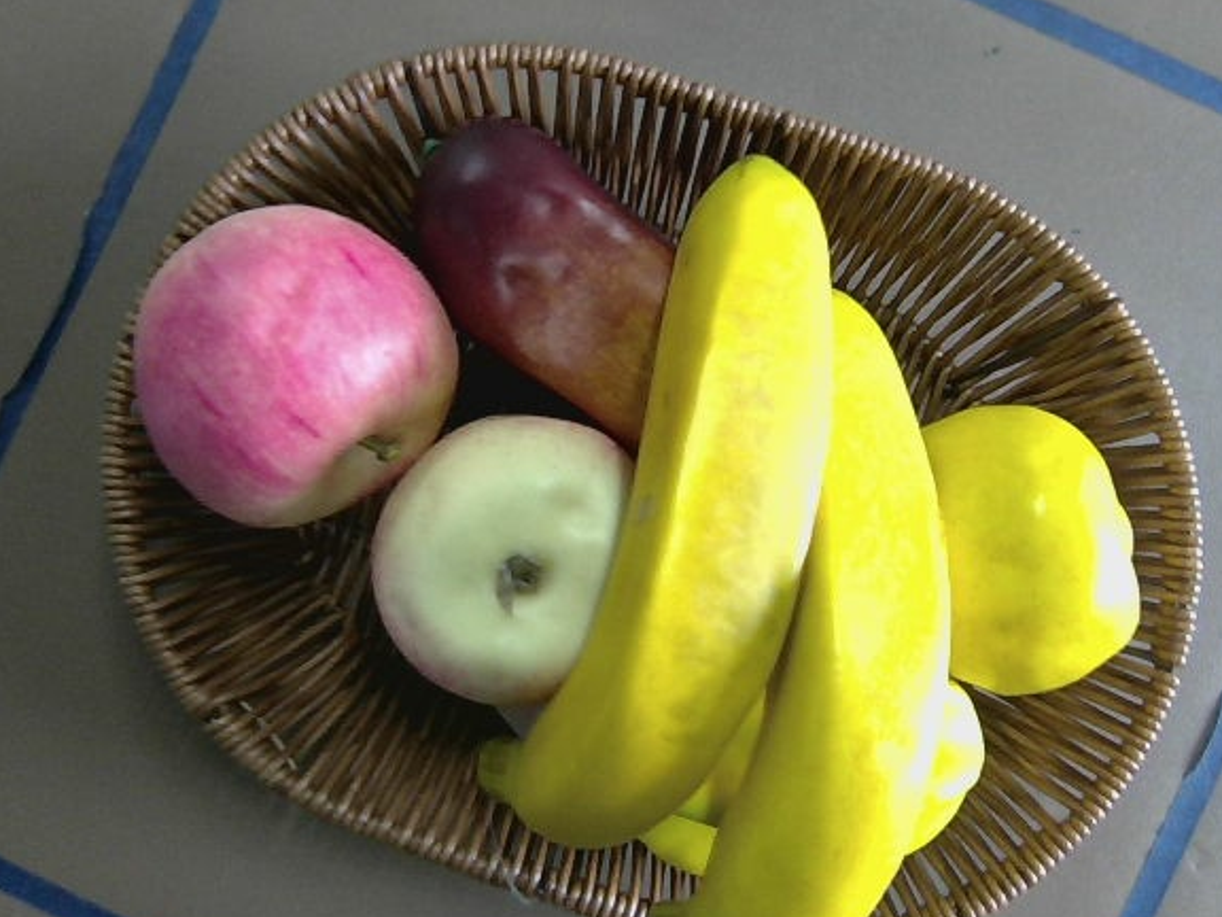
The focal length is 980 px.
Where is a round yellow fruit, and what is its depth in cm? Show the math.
Position in the image: (1036, 521)
Edge pixels: (1019, 406), (1051, 688)
Apparent size = sqrt((1051 - 1019)**2 + (688 - 406)**2) = 284 px
Physical size ~ 7.3 cm
Distance from the camera = focal length * physical size / apparent size = 980 * 7.3 / 284 = 25.2 cm
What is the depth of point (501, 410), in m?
0.28
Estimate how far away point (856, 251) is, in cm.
30.3
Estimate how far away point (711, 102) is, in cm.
27.6
